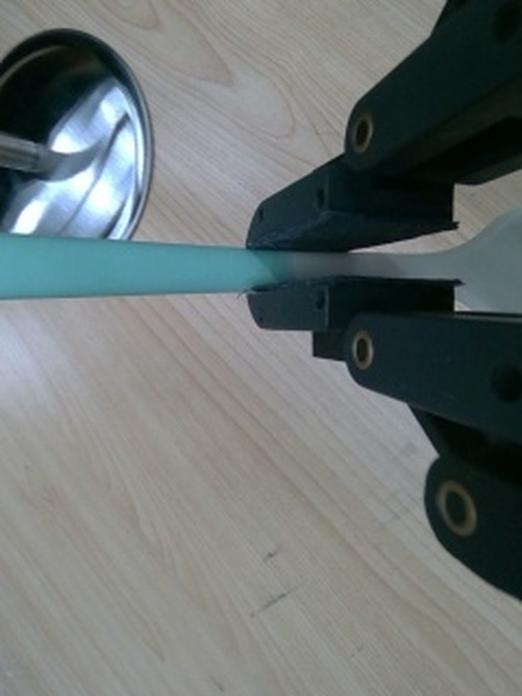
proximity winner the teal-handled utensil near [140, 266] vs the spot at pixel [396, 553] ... the teal-handled utensil near [140, 266]
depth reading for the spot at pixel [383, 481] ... 23.3 centimetres
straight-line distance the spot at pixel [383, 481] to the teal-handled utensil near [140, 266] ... 18.7 centimetres
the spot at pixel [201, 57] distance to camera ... 23.1 centimetres
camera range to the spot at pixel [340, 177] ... 7.4 centimetres
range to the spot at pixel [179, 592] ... 29.7 centimetres
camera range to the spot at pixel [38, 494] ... 33.5 centimetres
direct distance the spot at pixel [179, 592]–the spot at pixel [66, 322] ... 18.1 centimetres
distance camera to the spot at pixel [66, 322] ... 29.8 centimetres
